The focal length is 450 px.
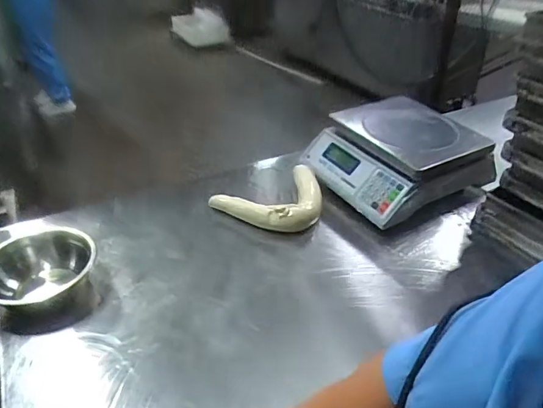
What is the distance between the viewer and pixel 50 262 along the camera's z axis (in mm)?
770

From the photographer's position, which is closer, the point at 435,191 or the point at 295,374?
the point at 295,374

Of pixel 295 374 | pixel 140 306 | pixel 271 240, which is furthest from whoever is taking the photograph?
pixel 271 240

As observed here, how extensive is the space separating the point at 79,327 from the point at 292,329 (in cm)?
32.1

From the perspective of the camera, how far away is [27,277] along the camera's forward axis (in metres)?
0.718

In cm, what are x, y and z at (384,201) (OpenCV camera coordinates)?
(21.7, -0.4, 87.2)

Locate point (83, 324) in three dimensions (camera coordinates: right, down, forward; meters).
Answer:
(-0.285, 0.182, 0.684)

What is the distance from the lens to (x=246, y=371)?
62.4cm

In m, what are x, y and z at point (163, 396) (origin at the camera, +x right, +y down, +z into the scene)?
(-0.137, 0.245, 0.577)

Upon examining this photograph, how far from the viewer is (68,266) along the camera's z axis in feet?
2.563

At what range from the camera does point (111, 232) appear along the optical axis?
2.983 ft

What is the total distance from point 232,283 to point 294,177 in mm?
353

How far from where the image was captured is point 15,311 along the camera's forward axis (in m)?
0.657

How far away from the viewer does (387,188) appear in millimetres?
873

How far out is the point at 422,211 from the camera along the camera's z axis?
0.863m

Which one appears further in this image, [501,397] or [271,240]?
[271,240]

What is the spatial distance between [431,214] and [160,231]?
534mm

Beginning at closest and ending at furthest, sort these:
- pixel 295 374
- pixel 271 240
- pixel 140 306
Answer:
pixel 295 374 → pixel 140 306 → pixel 271 240

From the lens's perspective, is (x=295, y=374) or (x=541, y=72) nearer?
(x=295, y=374)

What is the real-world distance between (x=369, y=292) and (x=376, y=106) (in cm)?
46.6

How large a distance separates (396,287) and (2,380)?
59.7cm

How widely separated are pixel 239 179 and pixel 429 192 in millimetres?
406

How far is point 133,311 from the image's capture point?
70.5cm
